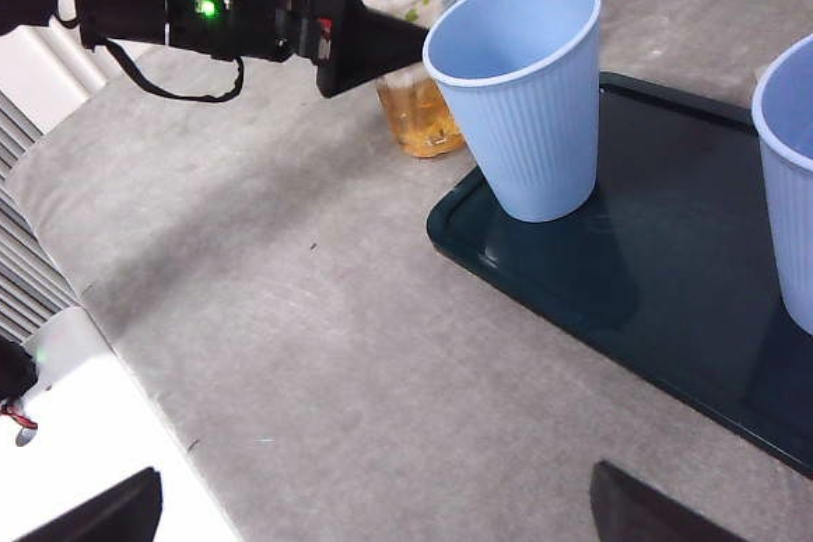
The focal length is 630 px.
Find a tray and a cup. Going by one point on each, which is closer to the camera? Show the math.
Tray: pixel (655, 275), depth ≈ 32.0 cm
Cup: pixel (525, 102), depth ≈ 29.1 cm
Comparison: 29.1 < 32.0
Closer to the camera: cup
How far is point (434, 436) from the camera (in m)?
0.323
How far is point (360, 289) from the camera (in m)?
0.403
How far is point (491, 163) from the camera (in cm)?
33.7
